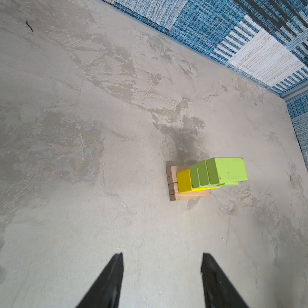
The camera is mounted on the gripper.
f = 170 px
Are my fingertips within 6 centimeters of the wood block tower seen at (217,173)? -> no
